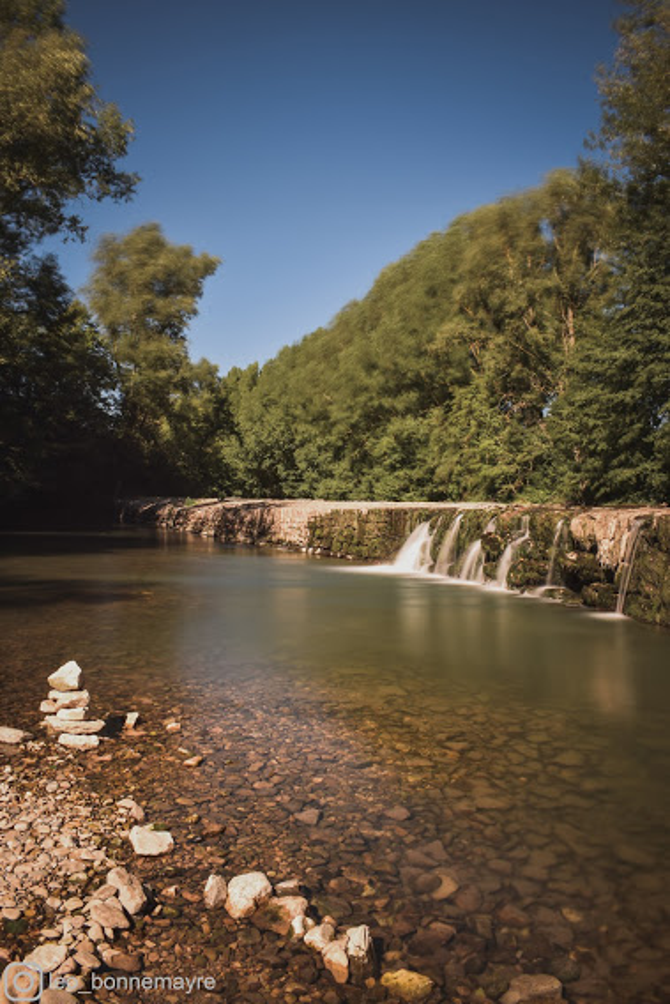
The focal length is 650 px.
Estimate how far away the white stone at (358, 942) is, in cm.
228.0
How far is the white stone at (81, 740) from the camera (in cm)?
417.6
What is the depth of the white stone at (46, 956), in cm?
214.8
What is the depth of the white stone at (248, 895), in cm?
254.8
